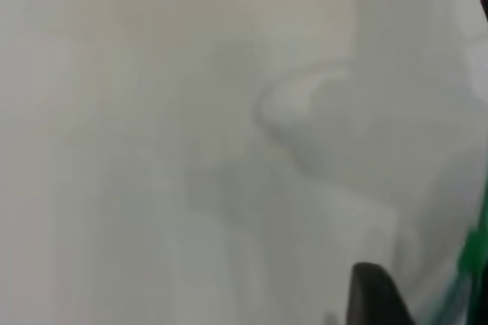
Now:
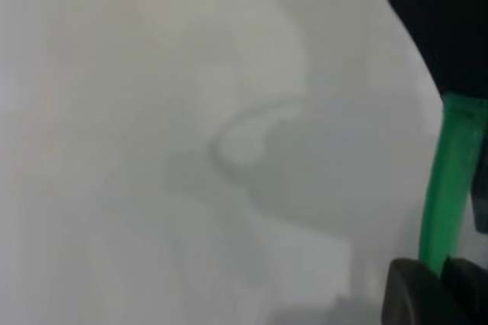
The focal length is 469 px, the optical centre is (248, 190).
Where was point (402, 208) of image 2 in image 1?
[447, 200]
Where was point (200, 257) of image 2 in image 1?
[242, 241]
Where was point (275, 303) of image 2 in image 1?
[315, 288]
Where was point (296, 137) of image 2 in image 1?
[341, 129]
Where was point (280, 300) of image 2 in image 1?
[320, 286]
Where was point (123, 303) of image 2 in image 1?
[164, 281]
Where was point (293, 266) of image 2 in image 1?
[335, 253]
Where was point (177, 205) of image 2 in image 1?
[220, 190]
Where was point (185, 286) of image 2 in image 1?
[226, 268]
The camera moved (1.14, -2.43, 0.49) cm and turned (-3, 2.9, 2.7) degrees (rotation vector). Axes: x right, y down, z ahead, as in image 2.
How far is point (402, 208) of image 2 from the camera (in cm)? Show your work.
Same point in image 1: (447, 200)
Lens distortion: small
Corrected for the turn = (447, 200) rotated by (3, -2.9, -2.7) degrees = (419, 167)
Parallax in y = 167 - 208 = -41 px
Pixels from centre = 167 - 190 = -23 px
Depth = (focal length * move down - pixels from centre * move ahead) / parallax = (469 * (-2.43) - (-23) * 0.49) / (-41) = (-1139.67 - (-11.27)) / (-41) = -1128.4 / (-41) = 27.5 cm
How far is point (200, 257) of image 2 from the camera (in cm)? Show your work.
Same point in image 1: (242, 241)
Lens distortion: small
Corrected for the turn = (242, 241) rotated by (3, -2.9, -2.7) degrees = (220, 217)
Parallax in y = 217 - 257 = -40 px
Pixels from centre = 217 - 190 = 27 px
Depth = (focal length * move down - pixels from centre * move ahead) / parallax = (469 * (-2.43) - 27 * 0.49) / (-40) = (-1139.67 - 13.23) / (-40) = -1152.9 / (-40) = 28.8 cm
